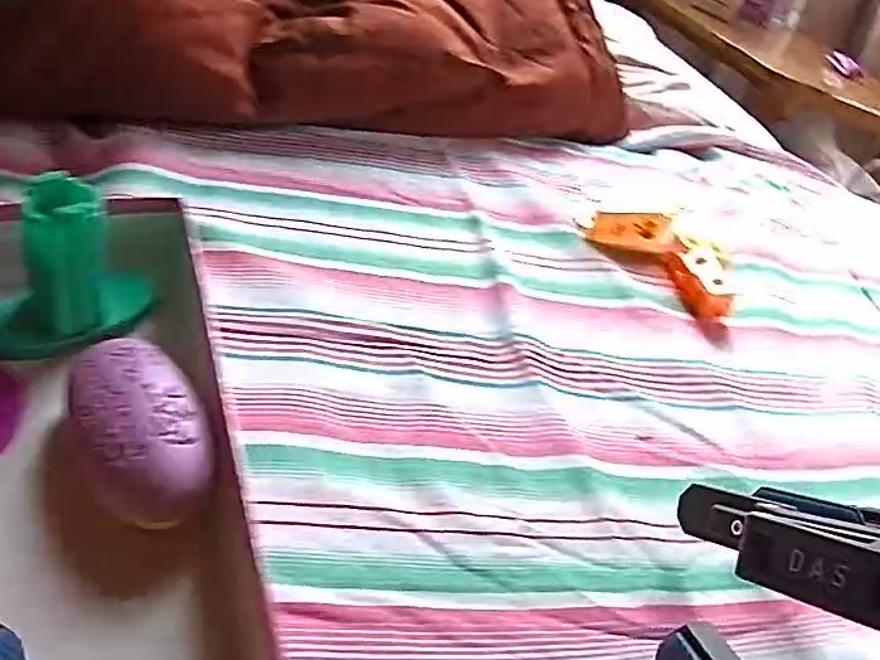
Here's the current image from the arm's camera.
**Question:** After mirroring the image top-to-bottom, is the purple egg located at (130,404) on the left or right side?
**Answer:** Left.

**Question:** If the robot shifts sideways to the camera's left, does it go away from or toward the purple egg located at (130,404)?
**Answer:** Toward.

